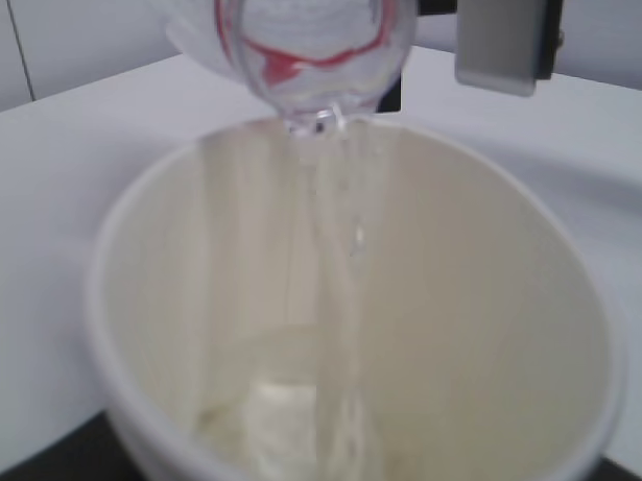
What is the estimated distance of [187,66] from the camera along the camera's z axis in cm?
51.1

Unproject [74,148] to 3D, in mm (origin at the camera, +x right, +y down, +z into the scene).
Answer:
(-167, -62, 346)

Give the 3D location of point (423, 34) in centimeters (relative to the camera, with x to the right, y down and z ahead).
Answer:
(13.0, -26.2, 64.9)

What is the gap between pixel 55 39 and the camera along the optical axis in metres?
0.422

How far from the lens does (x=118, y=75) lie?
1.543 ft

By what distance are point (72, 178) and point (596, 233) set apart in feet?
1.026

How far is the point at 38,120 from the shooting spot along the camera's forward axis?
0.380 meters

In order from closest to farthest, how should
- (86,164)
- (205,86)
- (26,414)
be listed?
(26,414) < (86,164) < (205,86)

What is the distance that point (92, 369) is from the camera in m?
0.199

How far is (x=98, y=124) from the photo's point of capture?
380mm

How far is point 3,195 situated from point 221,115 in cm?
17.4

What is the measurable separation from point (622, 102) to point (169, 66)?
44.5cm

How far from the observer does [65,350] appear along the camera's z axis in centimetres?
20.6

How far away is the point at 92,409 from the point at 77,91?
13.14 inches

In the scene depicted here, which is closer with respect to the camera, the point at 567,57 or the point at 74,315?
the point at 74,315

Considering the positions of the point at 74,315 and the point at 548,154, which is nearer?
the point at 74,315

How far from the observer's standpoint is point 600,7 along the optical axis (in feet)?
1.784

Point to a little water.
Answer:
(285, 406)
